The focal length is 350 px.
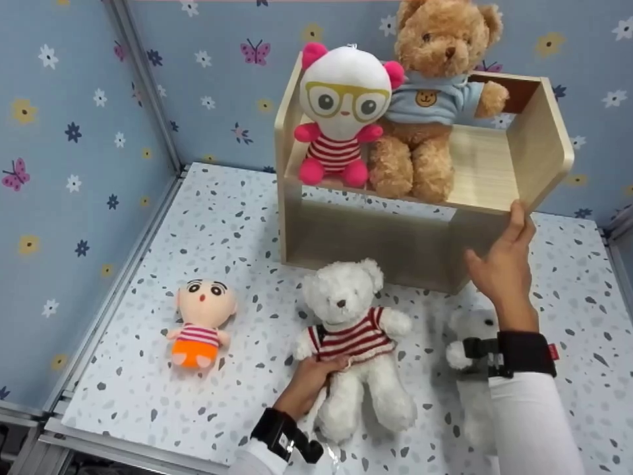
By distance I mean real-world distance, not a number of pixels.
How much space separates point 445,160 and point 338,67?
211 mm

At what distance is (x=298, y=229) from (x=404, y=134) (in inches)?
15.18

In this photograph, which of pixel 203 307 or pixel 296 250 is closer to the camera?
pixel 203 307

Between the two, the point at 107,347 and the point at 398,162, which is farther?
the point at 107,347

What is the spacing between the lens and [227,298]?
2.291 feet

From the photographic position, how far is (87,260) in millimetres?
724

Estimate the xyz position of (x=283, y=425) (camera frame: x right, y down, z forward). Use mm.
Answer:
(-53, 299, 547)

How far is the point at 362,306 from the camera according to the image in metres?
0.633

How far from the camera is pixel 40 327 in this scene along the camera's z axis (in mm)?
628

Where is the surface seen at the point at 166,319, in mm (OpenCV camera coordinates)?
(-325, 178, 729)

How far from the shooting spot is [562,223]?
0.945 meters

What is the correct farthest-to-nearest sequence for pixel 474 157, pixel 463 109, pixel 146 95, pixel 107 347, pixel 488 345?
pixel 146 95 > pixel 107 347 > pixel 474 157 > pixel 463 109 > pixel 488 345

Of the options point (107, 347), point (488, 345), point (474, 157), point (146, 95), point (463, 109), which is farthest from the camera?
point (146, 95)

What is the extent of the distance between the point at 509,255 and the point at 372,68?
34.0cm

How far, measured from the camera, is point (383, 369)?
1.995 ft

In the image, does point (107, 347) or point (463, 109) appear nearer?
point (463, 109)

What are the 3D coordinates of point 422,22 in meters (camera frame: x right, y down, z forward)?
(0.144, -0.294, 0.489)

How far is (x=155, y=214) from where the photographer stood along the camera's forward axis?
0.933 metres

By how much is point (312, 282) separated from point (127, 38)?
25.20 inches

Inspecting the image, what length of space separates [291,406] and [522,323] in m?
0.368

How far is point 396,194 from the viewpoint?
1.762ft

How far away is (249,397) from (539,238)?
79.2 centimetres

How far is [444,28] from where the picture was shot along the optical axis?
1.576ft
